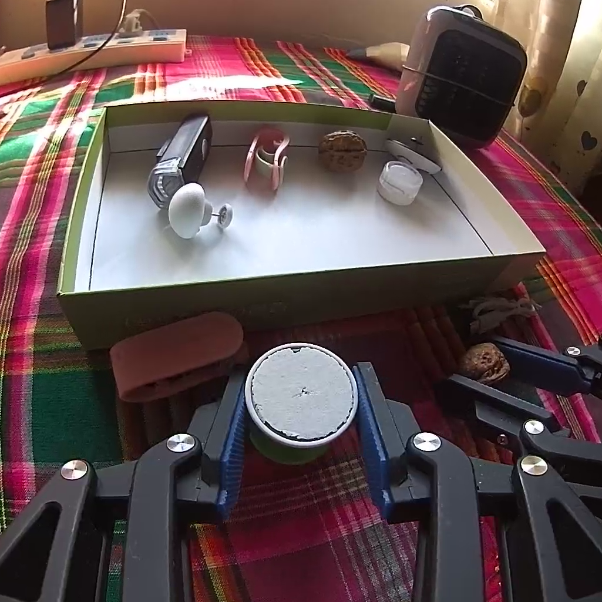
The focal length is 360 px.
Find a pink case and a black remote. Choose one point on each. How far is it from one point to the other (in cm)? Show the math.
Pink case: at (178, 355), depth ≈ 11.1 cm
Black remote: at (182, 155), depth ≈ 16.8 cm
Gap across the image ≈ 9.0 cm
Depth gap = 16.8 − 11.1 = 5.7 cm
Distance = √(gap across the image² + depth gap²) = √(9.0² + 5.7²) = 10.7 cm
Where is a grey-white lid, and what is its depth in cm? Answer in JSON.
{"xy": [301, 392], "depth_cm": 10.3}
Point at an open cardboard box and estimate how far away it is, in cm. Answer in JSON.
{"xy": [301, 287], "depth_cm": 12.9}
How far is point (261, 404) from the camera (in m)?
0.099
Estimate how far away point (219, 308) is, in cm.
12.4
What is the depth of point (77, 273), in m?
0.118
